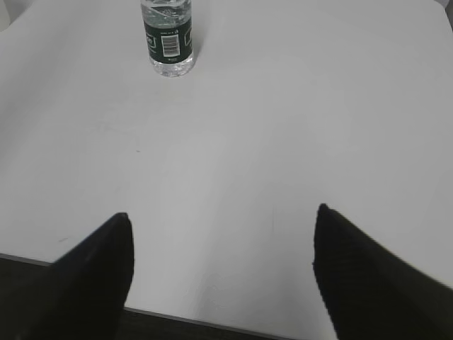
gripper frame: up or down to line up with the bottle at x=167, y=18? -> up
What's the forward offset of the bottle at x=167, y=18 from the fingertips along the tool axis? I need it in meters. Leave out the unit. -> 0.344
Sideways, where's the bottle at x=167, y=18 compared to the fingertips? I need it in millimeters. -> 61 to the left
